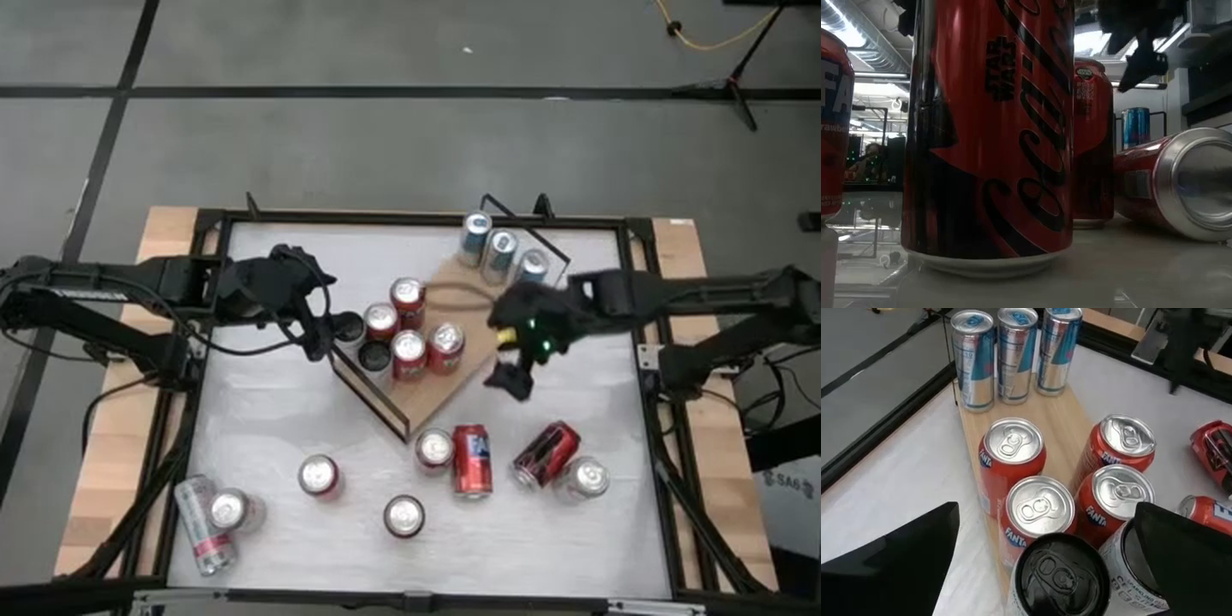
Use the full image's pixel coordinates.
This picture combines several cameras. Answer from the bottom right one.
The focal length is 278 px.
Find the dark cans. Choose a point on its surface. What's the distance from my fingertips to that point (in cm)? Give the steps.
Where the fingertips would meet: pixel (1045, 513), depth ≈ 11.0 cm
Dark cans: pixel (1043, 559), depth ≈ 16.1 cm
Forward = object depth - fingertip depth = 16.1 - 11.0 = 5.1 cm
Right of the fingertips ≈ 0.4 cm
Down from the fingertips ≈ 3.6 cm
Total distance = √(forward² + right² + down²) = √(5.1² + 0.4² + 3.6²) = 6.3 cm
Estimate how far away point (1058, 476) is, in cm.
38.2
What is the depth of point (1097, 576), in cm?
15.8
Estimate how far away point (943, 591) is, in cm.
32.6
